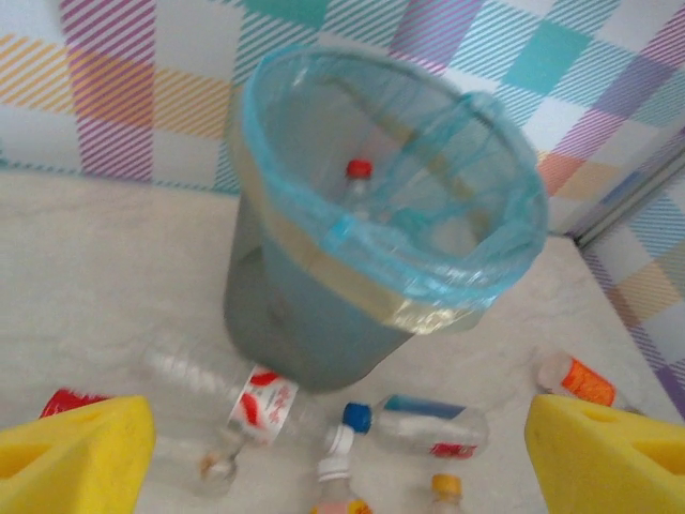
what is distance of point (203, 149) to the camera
22.9 in
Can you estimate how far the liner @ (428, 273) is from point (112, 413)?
7.8 in
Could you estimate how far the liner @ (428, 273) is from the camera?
9.9 in
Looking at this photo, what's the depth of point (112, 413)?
3.1 in
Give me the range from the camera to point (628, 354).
28.2 in
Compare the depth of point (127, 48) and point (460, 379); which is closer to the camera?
point (127, 48)
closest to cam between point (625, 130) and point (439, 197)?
point (439, 197)
